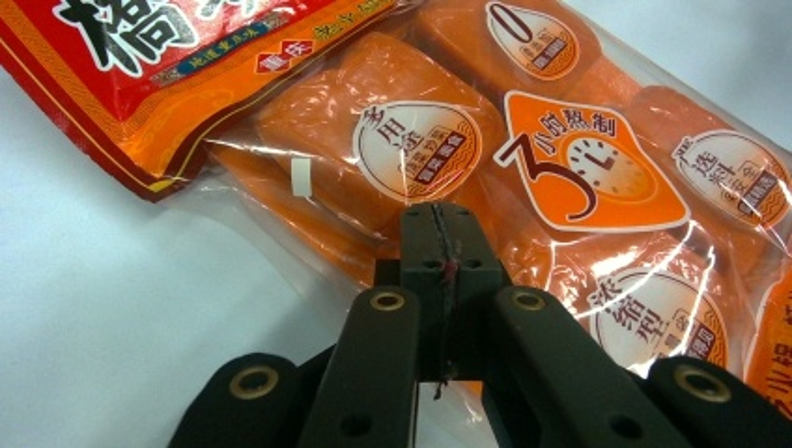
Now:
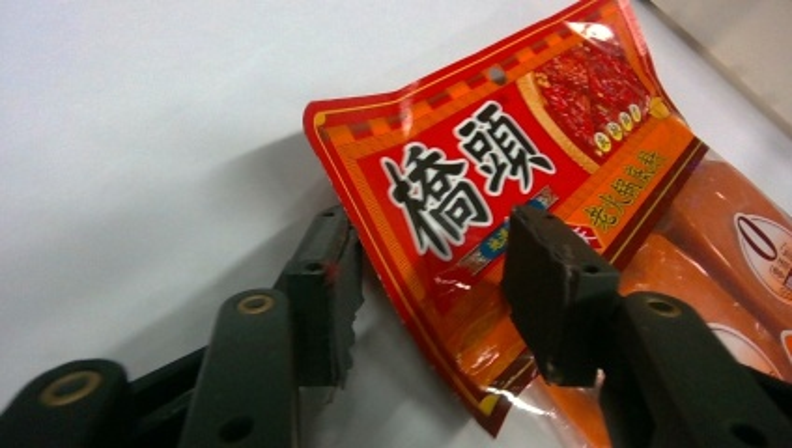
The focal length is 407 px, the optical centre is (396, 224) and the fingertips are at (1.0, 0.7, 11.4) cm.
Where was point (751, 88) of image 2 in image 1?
out of view
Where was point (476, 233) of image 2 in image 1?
[176, 53]
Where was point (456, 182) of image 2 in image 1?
[157, 6]
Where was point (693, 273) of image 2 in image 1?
[408, 57]
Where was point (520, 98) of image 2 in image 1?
out of view
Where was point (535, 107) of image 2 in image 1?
out of view
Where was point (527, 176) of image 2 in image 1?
[252, 1]
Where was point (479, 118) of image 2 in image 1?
out of view
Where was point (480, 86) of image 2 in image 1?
out of view
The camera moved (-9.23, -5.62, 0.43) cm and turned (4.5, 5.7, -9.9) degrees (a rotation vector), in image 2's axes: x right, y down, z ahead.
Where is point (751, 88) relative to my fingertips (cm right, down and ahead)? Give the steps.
Same point in image 1: out of view, so can't triangulate
Depth by eye ≈ 24.7 cm
Right of the camera ≈ 21.8 cm
Down from the camera ≈ -8.4 cm
Offset = (right, down, depth) - fingertips = (21.8, -8.4, 24.7) - (1.0, 0.7, 11.4) = (20.8, -9.1, 13.3) cm
Between the fingers? no
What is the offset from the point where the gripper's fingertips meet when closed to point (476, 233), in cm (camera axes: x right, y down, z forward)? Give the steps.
Same point in image 1: (176, 53)
Lens distortion: small
With the camera's turn undone = (176, 53) rotated by (-4.5, -5.7, 9.9) degrees = (161, 42)
Parallax in x = 161 - 476 = -315 px
Pixels from centre = 161 - 396 = -235 px
Depth = (focal length · move right - pixels from centre · move ahead) / parallax = (407 · (-9.23) - (-235) · 0.43) / (-315) = (-3756.61 - (-101.05)) / (-315) = -3655.56 / (-315) = 11.6 cm
Right of the camera = (x - centre x) · depth / focal length = (476 - 396) · 11.6 / 407 = 2.3 cm
Down from the camera = (y - centre y) · depth / focal length = (233 - 224) · 11.6 / 407 = 0.3 cm
Offset = (right, down, depth) - fingertips = (2.3, 0.3, 11.6) - (1.0, 0.7, 11.4) = (1.3, -0.4, 0.2) cm
Between the fingers? yes
